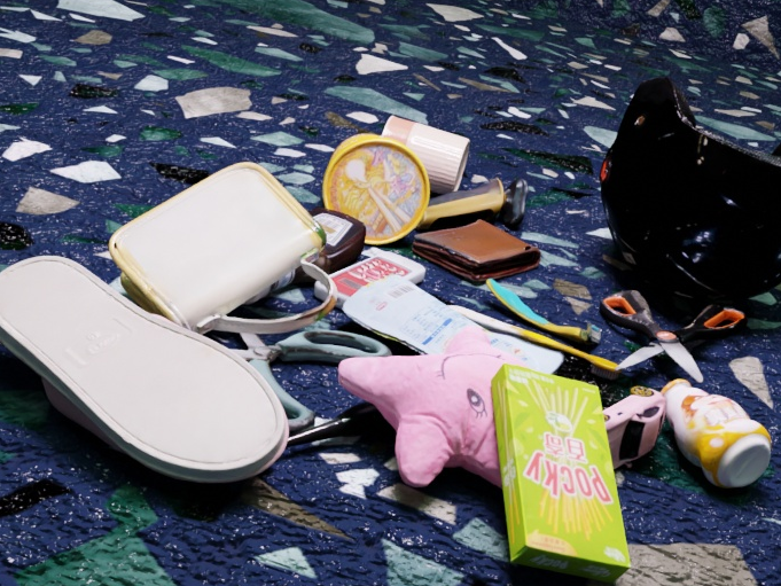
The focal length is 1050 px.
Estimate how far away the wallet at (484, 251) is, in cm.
119.4
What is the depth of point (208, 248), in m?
0.90
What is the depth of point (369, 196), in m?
1.15
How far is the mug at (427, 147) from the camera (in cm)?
138.2
